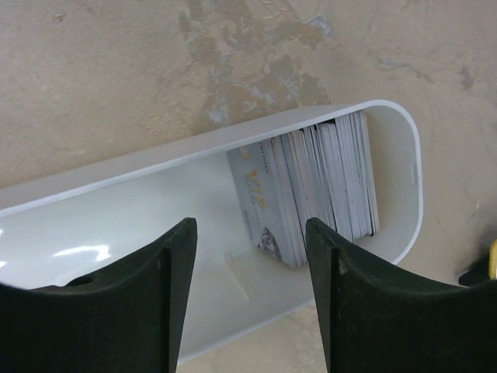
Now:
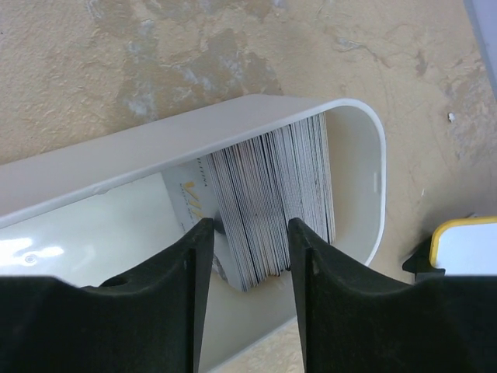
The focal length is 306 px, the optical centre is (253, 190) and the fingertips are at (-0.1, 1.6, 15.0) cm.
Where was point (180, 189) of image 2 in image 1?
[245, 180]
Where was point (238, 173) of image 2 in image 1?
[292, 161]
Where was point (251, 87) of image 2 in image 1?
[304, 101]
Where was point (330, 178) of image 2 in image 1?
[372, 171]
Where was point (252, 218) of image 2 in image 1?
[304, 201]
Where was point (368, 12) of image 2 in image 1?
[409, 36]
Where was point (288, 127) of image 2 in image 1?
[333, 124]
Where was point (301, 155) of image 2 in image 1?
[345, 149]
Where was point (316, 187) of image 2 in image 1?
[359, 179]
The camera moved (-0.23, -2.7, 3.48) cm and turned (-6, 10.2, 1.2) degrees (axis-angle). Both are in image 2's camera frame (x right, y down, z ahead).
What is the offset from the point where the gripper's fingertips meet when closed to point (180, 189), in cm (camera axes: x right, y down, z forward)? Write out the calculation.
Match in image 1: (245, 180)
Lens distortion: small
Corrected for the turn = (245, 180) rotated by (6, -10.2, -1.2) degrees = (189, 148)
Disparity in y = 148 - 189 = -41 px
Pixels from centre = 148 - 190 = -42 px
Depth = (focal length * move down - pixels from centre * move ahead) / disparity = (306 * (-2.7) - (-42) * 3.48) / (-41) = (-826.2 - (-146.16)) / (-41) = -680.04 / (-41) = 16.6 cm
Right of the camera = (x - centre x) * depth / focal length = (180 - 253) * 16.6 / 306 = -4.0 cm
Down from the camera = (y - centre y) * depth / focal length = (189 - 190) * 16.6 / 306 = -0.1 cm
Offset = (right, down, depth) - fingertips = (-4.0, -0.1, 16.6) - (-0.1, 1.6, 15.0) = (-3.9, -1.7, 1.6) cm
Between the fingers? no
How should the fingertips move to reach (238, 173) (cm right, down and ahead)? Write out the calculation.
Match in image 1: (292, 161)
Lens distortion: small
Corrected for the turn = (292, 161) rotated by (6, -10.2, -1.2) degrees = (236, 128)
Disparity in y = 128 - 173 = -45 px
Pixels from centre = 128 - 190 = -62 px
Depth = (focal length * move down - pixels from centre * move ahead) / disparity = (306 * (-2.7) - (-62) * 3.48) / (-45) = (-826.2 - (-215.76)) / (-45) = -610.44 / (-45) = 13.6 cm
Right of the camera = (x - centre x) * depth / focal length = (238 - 253) * 13.6 / 306 = -0.7 cm
Down from the camera = (y - centre y) * depth / focal length = (173 - 190) * 13.6 / 306 = -0.8 cm
Offset = (right, down, depth) - fingertips = (-0.7, -0.8, 13.6) - (-0.1, 1.6, 15.0) = (-0.6, -2.4, -1.4) cm
Between the fingers? no
